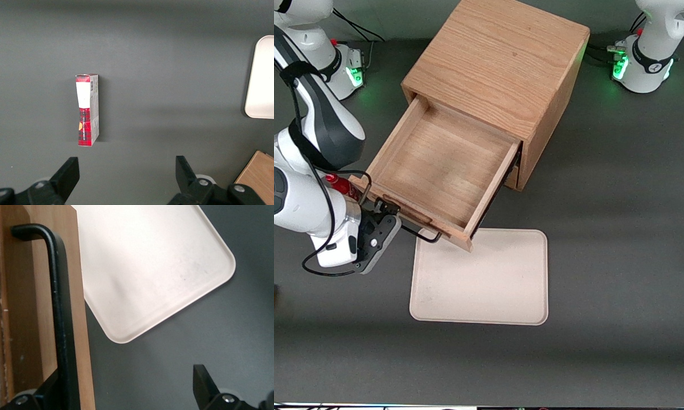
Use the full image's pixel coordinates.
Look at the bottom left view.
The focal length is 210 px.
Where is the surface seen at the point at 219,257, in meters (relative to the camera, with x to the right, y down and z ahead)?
(0.150, -0.091, 0.365)

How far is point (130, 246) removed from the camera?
39.7 cm

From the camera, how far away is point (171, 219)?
1.245 feet

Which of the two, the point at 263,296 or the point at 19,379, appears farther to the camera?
the point at 263,296

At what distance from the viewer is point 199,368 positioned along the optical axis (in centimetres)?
13.2

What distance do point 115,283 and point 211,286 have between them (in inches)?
7.17

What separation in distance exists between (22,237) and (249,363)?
1.263ft

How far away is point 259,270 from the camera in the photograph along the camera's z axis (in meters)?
0.353

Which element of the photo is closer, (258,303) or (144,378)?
(258,303)

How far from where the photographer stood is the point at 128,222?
0.396 metres

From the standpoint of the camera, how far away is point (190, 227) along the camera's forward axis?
373 millimetres

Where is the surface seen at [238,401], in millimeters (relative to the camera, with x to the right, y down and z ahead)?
(47, 43, 95)

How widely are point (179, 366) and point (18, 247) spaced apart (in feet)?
1.076

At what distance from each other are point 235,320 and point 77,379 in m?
0.315

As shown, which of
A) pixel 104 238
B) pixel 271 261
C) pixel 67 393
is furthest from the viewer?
pixel 104 238

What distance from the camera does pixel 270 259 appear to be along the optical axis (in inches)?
13.74

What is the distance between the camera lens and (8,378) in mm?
128
